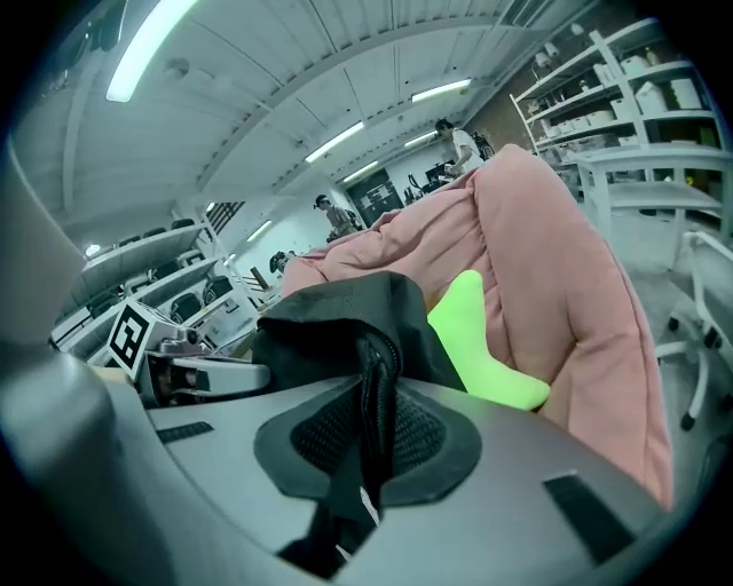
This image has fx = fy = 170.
what is distance of pixel 526,275 to the camera
In m, please. Just the number.
Answer:
0.187
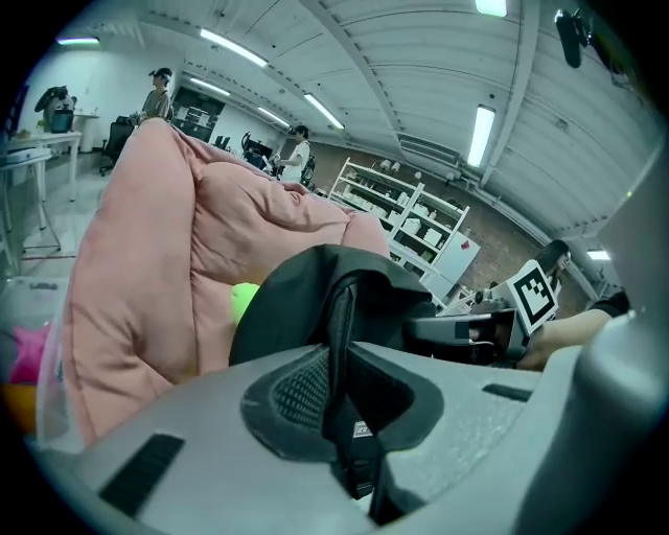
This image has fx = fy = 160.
what is distance of pixel 338,339 to the camera
In m, please. Just the number.
Answer:
0.099
